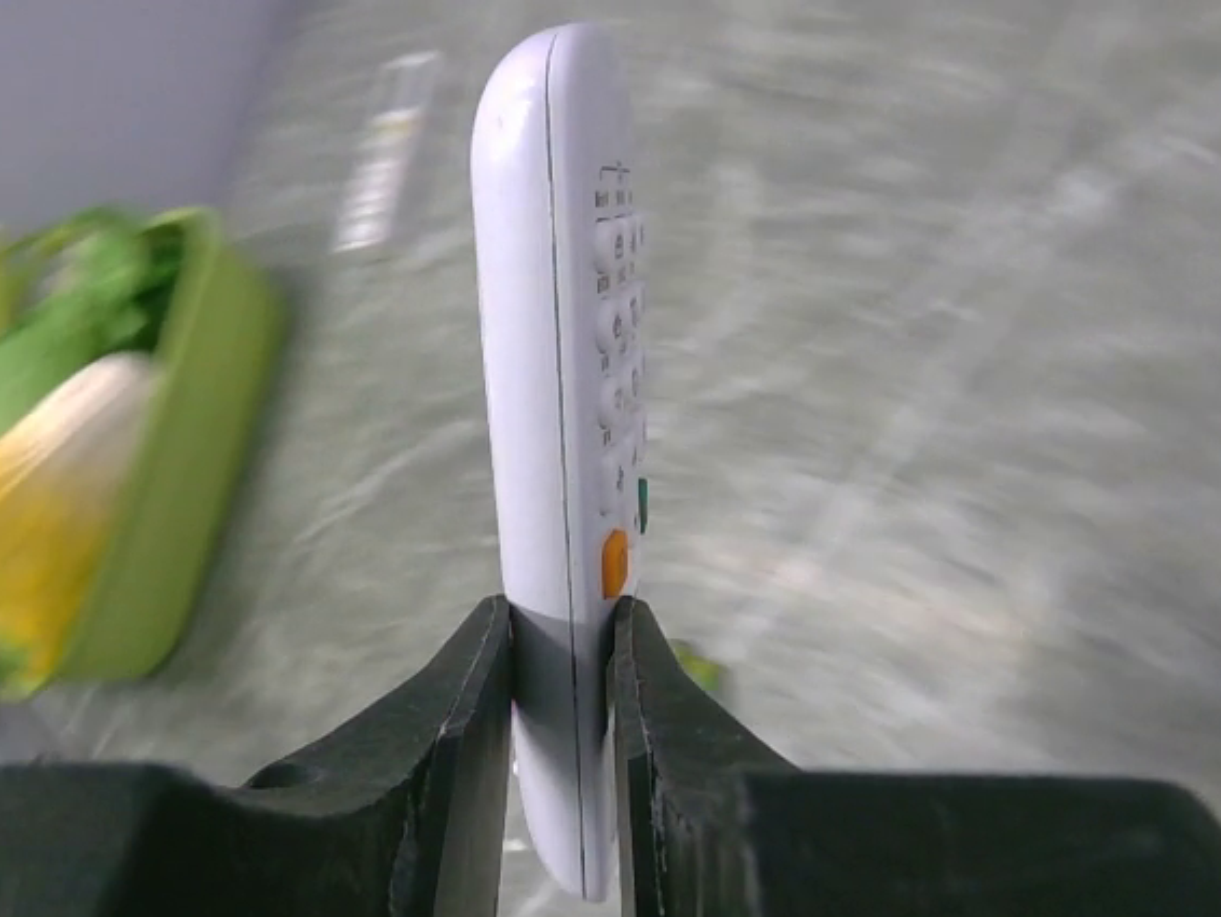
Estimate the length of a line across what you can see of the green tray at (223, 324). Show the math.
Actual span ≈ 30.4 cm
Opposite edges: (130, 675), (227, 241)
Span in pixels = √((227 − 130)² + (675 − 241)²) = 445 px
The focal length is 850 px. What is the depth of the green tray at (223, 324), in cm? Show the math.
Distance = focal length × actual span ÷ span in pixels = 850 × 30.4 ÷ 445 = 58.1 cm
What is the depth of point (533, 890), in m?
0.348
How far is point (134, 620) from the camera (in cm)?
55.1
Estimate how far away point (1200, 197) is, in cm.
26.9
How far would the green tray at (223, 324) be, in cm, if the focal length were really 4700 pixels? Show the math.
Distance = focal length × actual span ÷ span in pixels = 4700 × 30.4 ÷ 445 = 321.1 cm
